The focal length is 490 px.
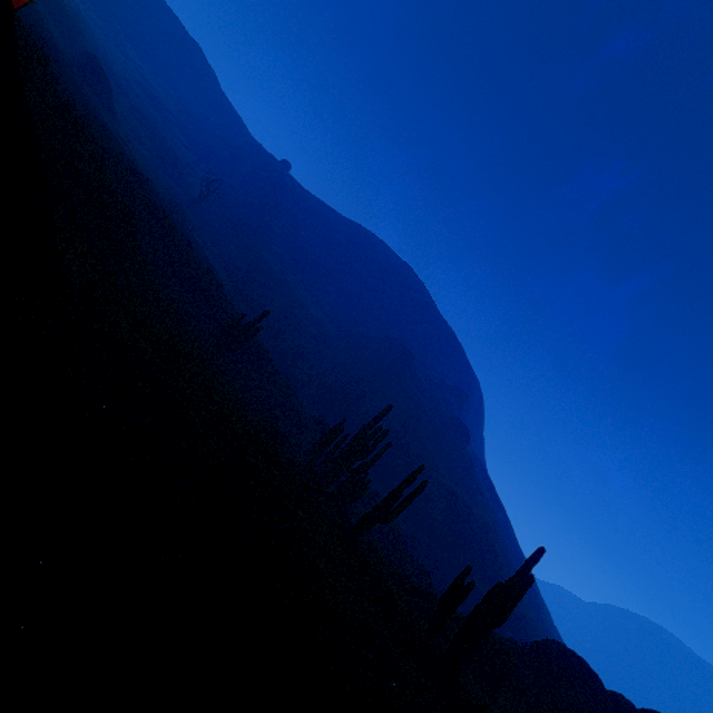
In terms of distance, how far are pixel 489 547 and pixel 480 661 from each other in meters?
41.6

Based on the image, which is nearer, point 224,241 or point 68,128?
point 68,128

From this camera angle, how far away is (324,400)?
56600mm

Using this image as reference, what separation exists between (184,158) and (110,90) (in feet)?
80.3

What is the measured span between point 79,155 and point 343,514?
1712cm

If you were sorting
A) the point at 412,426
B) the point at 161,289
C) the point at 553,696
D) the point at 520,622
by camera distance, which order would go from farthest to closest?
1. the point at 412,426
2. the point at 520,622
3. the point at 161,289
4. the point at 553,696

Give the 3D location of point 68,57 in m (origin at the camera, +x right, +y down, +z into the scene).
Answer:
(-27.72, -28.83, 47.48)

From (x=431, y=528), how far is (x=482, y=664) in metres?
34.3

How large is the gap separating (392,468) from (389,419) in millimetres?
7408

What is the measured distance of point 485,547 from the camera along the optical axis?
185 ft

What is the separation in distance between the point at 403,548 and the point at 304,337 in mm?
35035

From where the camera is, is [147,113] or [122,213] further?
[147,113]

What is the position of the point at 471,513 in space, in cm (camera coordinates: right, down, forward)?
(1346, 1821, 5793)

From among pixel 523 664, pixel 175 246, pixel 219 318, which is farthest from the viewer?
pixel 219 318

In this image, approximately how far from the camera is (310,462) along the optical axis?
83.5ft

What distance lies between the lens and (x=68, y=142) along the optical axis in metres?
16.3

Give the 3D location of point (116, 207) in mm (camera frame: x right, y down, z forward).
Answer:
(-8783, -5475, 18219)

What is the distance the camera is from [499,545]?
6077 centimetres

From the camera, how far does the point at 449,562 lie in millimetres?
49270

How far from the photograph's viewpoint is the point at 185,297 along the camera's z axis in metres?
32.3

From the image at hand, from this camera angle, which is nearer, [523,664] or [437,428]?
[523,664]

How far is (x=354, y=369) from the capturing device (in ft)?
216

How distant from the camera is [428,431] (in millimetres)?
65228
